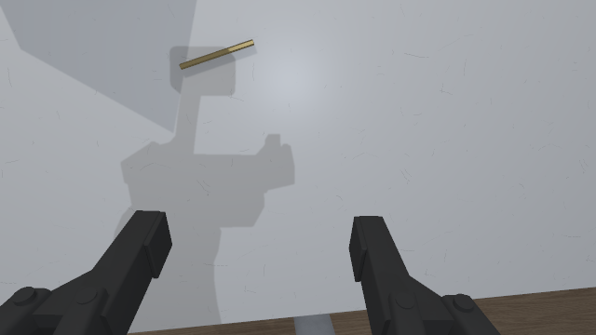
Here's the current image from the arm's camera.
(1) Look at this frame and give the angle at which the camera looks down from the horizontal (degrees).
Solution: approximately 74°
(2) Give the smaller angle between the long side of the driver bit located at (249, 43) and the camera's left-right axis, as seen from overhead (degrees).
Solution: approximately 18°
